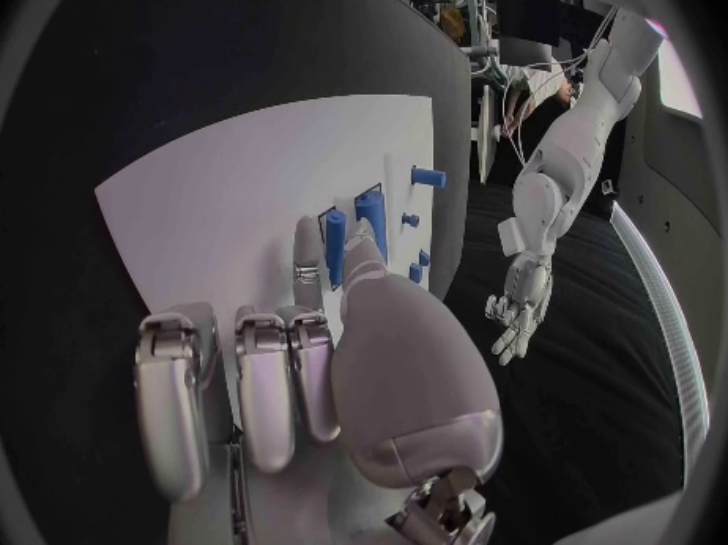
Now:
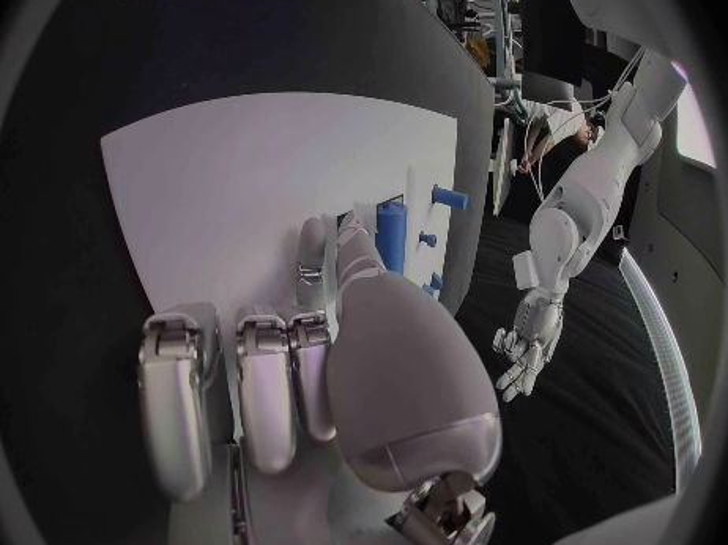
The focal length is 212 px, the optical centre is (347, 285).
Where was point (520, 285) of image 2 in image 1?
[507, 252]
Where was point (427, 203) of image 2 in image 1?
[407, 186]
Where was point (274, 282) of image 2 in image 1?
[270, 283]
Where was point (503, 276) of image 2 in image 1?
[494, 241]
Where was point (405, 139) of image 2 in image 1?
[381, 128]
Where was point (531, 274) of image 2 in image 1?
[517, 240]
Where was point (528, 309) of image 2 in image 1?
[517, 273]
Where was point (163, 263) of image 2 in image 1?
[170, 285]
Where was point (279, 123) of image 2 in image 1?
[260, 139]
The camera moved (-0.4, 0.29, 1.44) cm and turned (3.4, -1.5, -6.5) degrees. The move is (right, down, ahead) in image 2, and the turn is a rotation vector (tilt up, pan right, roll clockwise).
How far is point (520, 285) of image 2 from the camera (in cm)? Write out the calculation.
Same point in image 1: (507, 252)
Lens distortion: too large to triangulate
Depth ≈ 27.2 cm
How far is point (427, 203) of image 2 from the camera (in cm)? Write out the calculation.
Same point in image 1: (407, 186)
Lens distortion: too large to triangulate
Depth ≈ 24.9 cm
